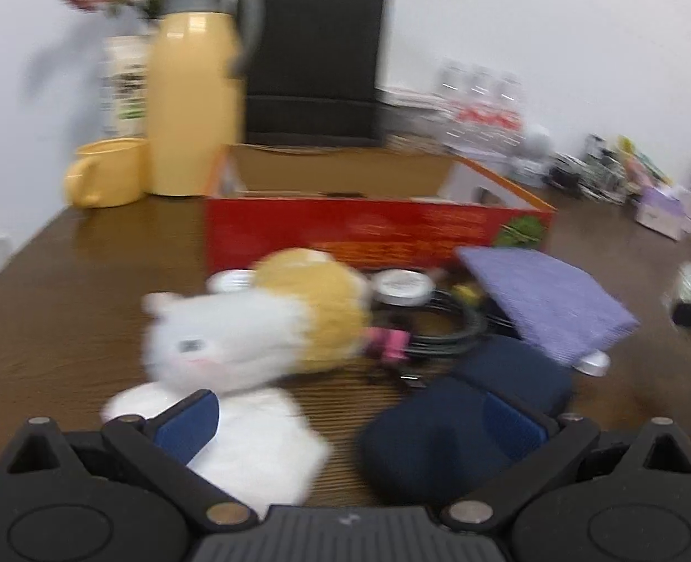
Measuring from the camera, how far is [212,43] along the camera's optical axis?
1.458 feet

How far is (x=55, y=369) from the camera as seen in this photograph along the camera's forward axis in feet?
0.721

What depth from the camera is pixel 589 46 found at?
72.5cm

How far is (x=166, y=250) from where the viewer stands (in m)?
0.380

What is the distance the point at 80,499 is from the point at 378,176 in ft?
1.775

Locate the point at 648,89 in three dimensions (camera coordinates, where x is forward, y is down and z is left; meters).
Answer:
(0.783, -0.510, -0.789)

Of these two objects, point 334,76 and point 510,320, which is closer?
point 510,320

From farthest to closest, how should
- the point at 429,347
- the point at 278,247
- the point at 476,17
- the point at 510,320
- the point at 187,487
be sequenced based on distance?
the point at 476,17
the point at 278,247
the point at 510,320
the point at 429,347
the point at 187,487

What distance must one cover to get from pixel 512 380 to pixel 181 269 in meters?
0.283

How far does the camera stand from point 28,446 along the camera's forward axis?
0.069m

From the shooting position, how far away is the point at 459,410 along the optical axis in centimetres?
19.0

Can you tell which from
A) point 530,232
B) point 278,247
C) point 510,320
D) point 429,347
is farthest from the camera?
point 530,232

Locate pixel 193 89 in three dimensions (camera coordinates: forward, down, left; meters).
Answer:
(0.457, -0.242, 0.191)

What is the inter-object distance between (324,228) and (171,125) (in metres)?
0.297

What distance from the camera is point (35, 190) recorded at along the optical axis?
696mm

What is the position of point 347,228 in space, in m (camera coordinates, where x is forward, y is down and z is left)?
(0.336, -0.043, -0.001)

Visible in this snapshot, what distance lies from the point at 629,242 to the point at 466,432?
567mm

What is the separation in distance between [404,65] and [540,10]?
13.66 inches

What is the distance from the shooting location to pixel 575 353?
0.255m

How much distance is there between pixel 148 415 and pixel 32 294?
0.212m

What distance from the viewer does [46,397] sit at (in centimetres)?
19.8

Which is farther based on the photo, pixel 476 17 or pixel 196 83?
pixel 476 17

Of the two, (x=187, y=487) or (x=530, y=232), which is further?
(x=530, y=232)
